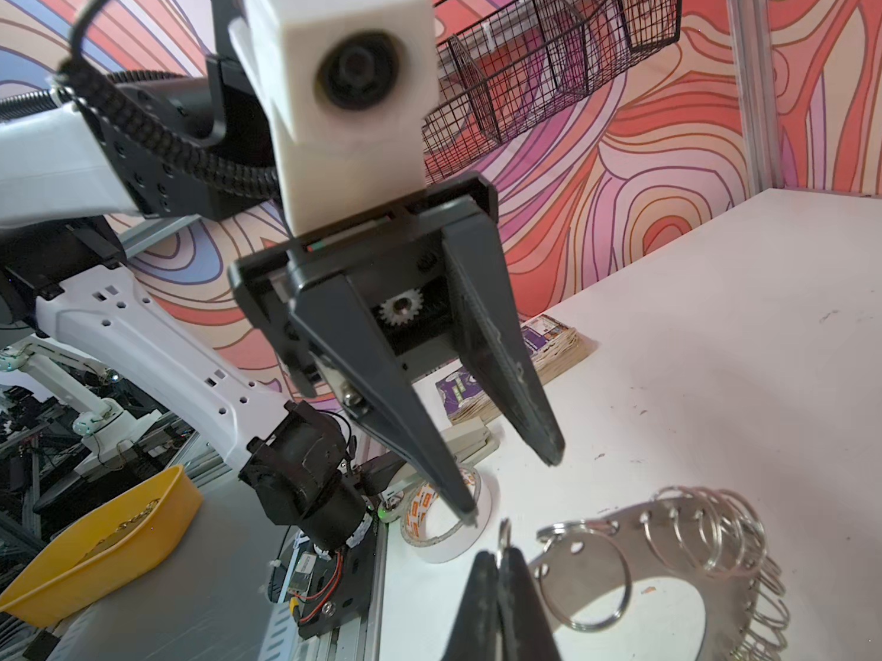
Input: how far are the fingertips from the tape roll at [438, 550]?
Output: About 30.0 cm from the tape roll at [438, 550].
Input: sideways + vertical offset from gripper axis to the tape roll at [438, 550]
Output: It's 5.5 cm left and 23.1 cm down in the gripper's frame.
